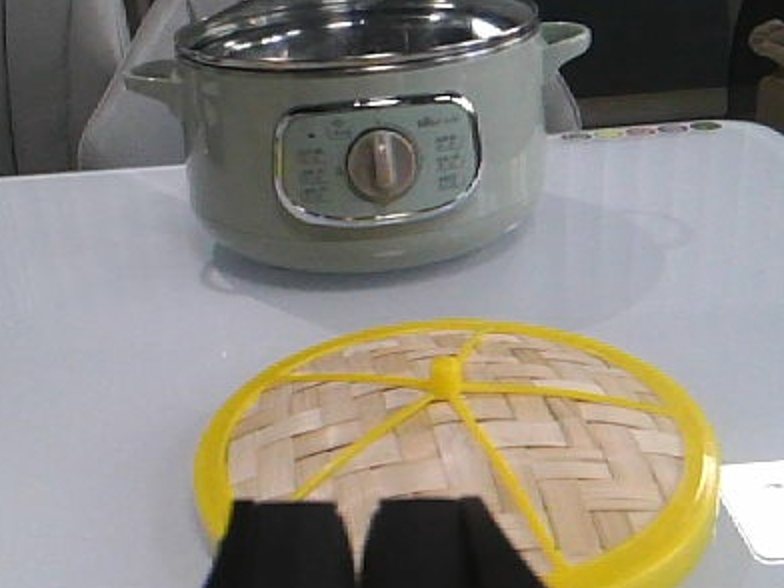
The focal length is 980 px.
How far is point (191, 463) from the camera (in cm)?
46.2
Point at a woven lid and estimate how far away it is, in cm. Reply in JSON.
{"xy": [587, 451], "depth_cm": 39.2}
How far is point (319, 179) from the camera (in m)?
0.570
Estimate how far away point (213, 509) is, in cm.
39.5
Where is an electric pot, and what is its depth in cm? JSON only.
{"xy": [361, 111], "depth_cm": 55.6}
